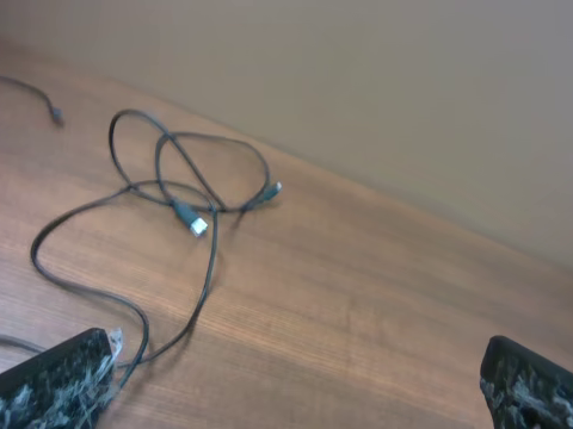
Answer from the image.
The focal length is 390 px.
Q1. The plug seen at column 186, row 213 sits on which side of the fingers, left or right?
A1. Left.

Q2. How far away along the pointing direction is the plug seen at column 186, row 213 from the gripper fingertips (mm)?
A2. ~284 mm.

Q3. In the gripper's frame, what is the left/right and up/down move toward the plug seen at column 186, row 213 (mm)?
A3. Left: 118 mm; down: 100 mm.

